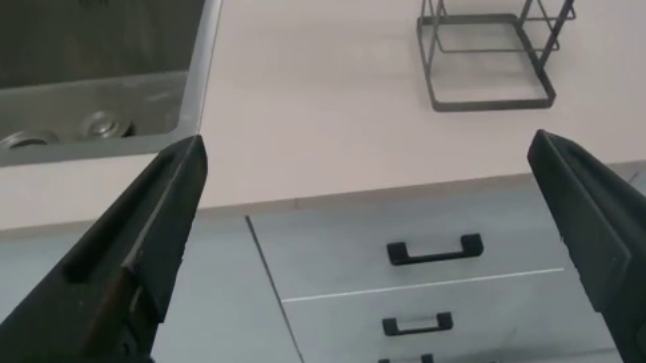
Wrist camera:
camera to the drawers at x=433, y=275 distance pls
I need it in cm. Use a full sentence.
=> As far as I can tell, the drawers at x=433, y=275 are 52.4 cm from the camera.
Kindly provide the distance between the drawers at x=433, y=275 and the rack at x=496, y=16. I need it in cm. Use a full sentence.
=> The vector from the drawers at x=433, y=275 to the rack at x=496, y=16 has a length of 31.0 cm.
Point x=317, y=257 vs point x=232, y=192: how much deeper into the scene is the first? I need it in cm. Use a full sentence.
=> The depth gap between point x=232, y=192 and the farther point x=317, y=257 is 11.0 cm.
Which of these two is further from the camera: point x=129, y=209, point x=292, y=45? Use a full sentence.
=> Of point x=129, y=209 and point x=292, y=45, the more distant from the viewpoint is point x=292, y=45.
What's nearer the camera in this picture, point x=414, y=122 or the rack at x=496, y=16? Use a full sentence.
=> Of point x=414, y=122 and the rack at x=496, y=16, the one in front from the camera's view is point x=414, y=122.
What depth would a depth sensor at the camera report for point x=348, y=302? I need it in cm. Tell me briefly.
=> The distance between the lens and point x=348, y=302 is 56.2 cm.
